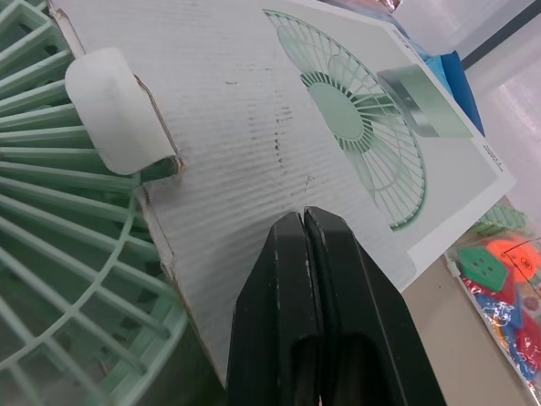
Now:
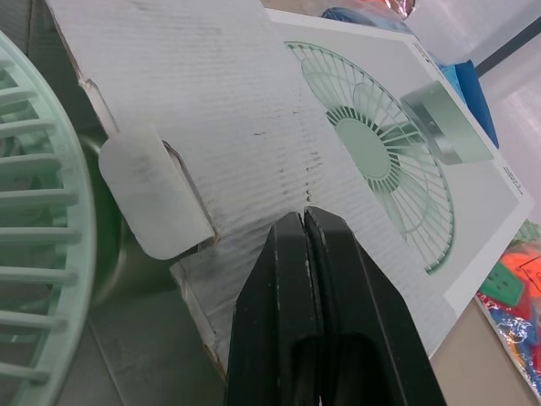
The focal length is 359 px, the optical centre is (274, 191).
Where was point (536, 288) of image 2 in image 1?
[520, 273]
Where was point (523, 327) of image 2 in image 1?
[507, 311]
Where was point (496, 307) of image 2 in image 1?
[481, 292]
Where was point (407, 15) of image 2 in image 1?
[394, 7]
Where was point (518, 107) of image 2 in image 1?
[505, 98]
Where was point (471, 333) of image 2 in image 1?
[455, 316]
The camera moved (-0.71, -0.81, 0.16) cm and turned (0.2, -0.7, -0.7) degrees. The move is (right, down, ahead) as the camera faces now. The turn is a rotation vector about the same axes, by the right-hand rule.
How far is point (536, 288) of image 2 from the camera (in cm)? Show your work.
In image 1: (520, 273)
Lens distortion: small
With the camera's turn undone = (520, 273) rotated by (-0.2, 0.7, 0.7) degrees = (526, 278)
Shift in x = 526 - 536 = -10 px
Pixels from centre = 526 - 274 = 252 px
Depth = (focal length * move right - pixels from centre * move ahead) / shift = (359 * (-0.71) - 252 * 0.16) / (-10) = (-254.89 - 40.32) / (-10) = -295.21 / (-10) = 29.5 cm
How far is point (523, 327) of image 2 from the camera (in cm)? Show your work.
In image 1: (507, 311)
Lens distortion: small
With the camera's turn undone = (507, 311) rotated by (-0.2, 0.7, 0.7) degrees = (512, 316)
Shift in x = 512 - 523 = -11 px
Pixels from centre = 512 - 274 = 238 px
Depth = (focal length * move right - pixels from centre * move ahead) / shift = (359 * (-0.71) - 238 * 0.16) / (-11) = (-254.89 - 38.08) / (-11) = -292.97 / (-11) = 26.6 cm
